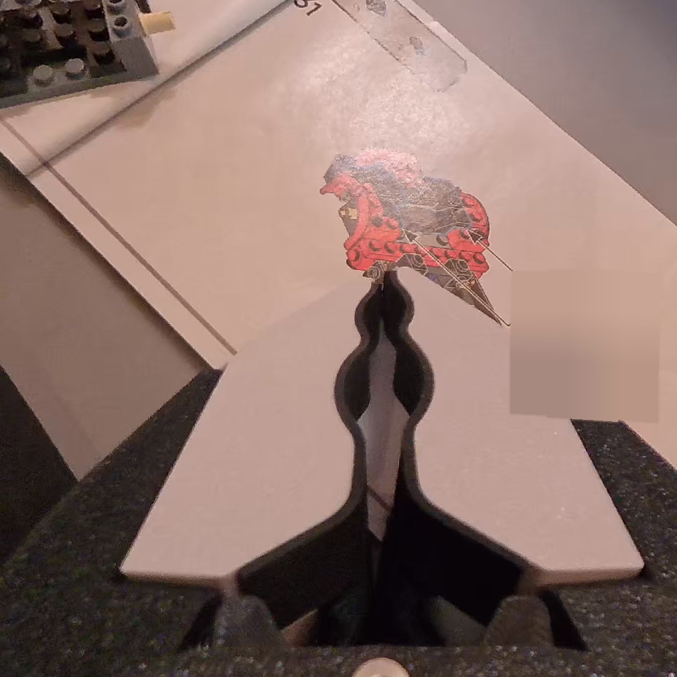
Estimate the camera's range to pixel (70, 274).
It's roughly 15cm from the lens.
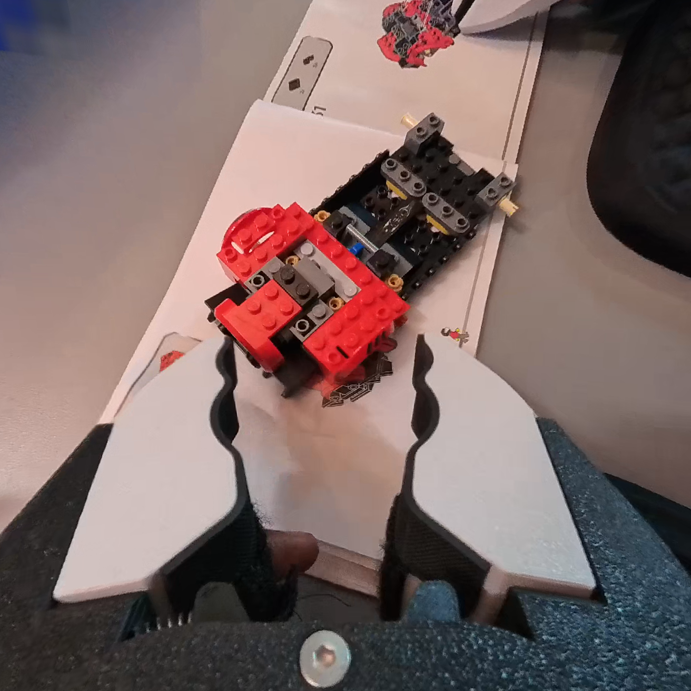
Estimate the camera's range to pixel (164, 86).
It's roughly 22cm from the lens.
